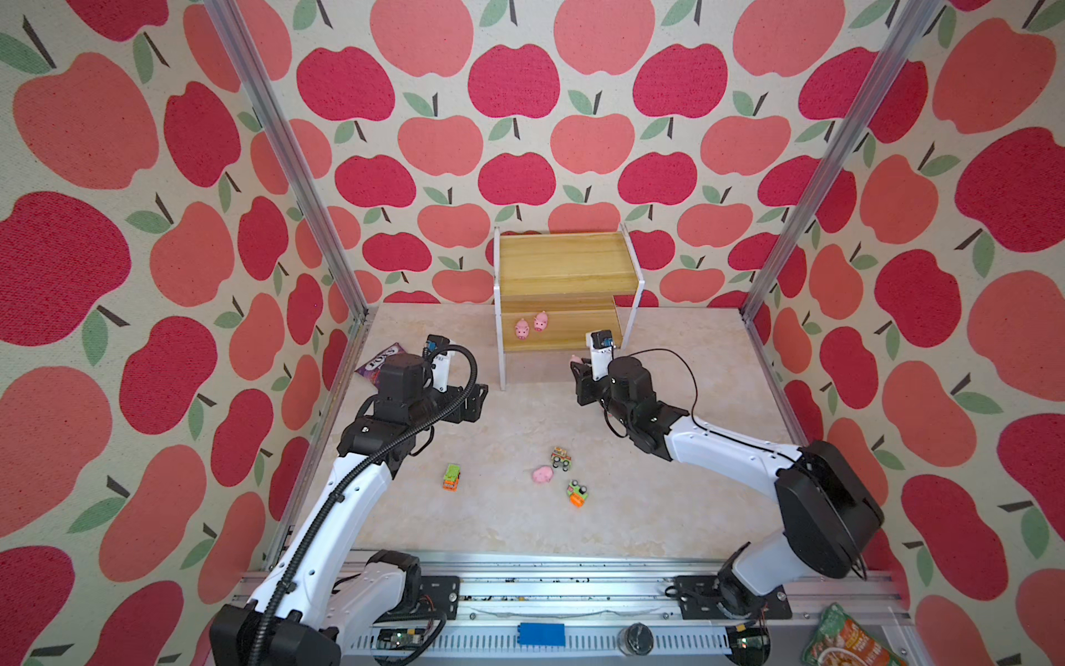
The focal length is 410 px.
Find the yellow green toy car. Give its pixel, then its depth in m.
(560, 458), 0.903 m
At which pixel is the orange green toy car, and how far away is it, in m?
(451, 479), 0.875 m
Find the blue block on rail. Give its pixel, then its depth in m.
(528, 634), 0.703 m
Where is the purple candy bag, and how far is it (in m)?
(371, 369), 1.062 m
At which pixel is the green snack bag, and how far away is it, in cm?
(840, 640), 70.0 cm
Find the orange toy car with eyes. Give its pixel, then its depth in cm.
(577, 493), 85.9 cm
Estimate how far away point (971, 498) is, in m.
0.628
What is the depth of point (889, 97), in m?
0.789
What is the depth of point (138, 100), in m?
0.565
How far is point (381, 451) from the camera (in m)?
0.515
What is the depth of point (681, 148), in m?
0.916
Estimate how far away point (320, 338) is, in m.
1.051
